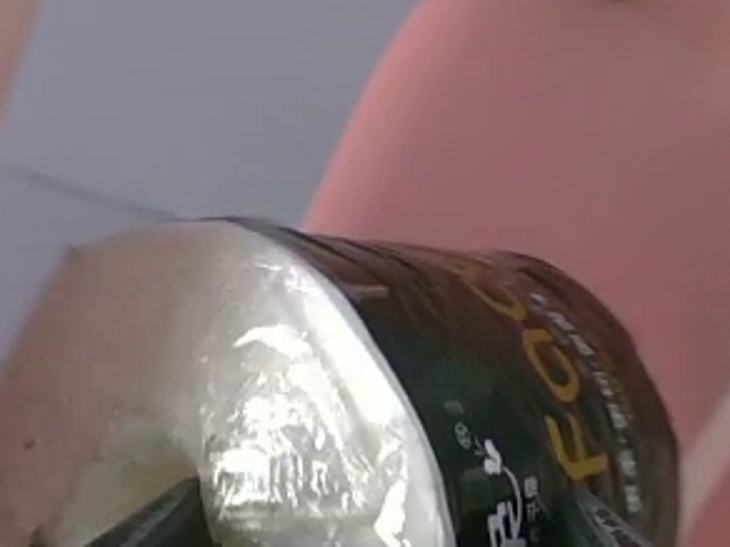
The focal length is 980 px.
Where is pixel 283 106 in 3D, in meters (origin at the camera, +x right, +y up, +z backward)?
(-0.040, 0.083, -0.509)

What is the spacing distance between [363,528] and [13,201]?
44.2cm

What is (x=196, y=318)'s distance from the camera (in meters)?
0.14

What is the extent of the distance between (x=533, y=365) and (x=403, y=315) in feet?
0.09

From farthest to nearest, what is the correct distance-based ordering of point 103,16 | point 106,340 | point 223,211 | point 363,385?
point 223,211 → point 103,16 → point 106,340 → point 363,385

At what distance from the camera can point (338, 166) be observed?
34.1cm

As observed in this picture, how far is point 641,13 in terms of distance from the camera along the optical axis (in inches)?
9.72

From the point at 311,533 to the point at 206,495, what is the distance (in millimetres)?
20

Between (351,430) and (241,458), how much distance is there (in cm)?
1.8

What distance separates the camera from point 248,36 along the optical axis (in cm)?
46.7

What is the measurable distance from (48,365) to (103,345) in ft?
0.04

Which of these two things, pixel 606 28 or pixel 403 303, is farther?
pixel 606 28

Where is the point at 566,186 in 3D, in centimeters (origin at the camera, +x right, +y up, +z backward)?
(5.2, 2.2, -25.2)

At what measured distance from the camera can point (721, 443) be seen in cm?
20.6

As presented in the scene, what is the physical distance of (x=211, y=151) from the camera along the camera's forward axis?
1.753 ft

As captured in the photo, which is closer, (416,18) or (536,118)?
(536,118)

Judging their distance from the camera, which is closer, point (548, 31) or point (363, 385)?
point (363, 385)

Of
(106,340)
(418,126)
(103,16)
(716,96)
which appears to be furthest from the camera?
(103,16)

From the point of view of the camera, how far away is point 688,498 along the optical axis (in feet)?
0.68

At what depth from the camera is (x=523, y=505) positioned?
131 millimetres

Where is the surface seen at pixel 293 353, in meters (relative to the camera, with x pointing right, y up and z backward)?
(-0.009, -0.011, -0.131)

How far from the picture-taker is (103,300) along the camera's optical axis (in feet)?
0.50

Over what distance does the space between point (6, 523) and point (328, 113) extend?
1.251ft
